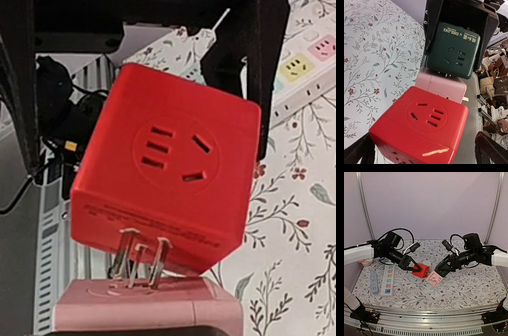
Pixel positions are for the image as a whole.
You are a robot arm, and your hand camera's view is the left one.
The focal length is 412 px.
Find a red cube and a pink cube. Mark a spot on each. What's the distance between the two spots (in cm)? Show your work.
Red cube: at (161, 169), depth ≈ 13.4 cm
Pink cube: at (149, 307), depth ≈ 11.6 cm
Gap across the image ≈ 4.1 cm
Depth gap = 13.4 - 11.6 = 1.8 cm
Total distance = √(gap across the image² + depth gap²) = √(4.1² + 1.8²) = 4.5 cm
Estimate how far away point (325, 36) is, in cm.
41.3
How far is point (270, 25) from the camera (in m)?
0.17
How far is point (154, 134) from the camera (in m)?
0.14
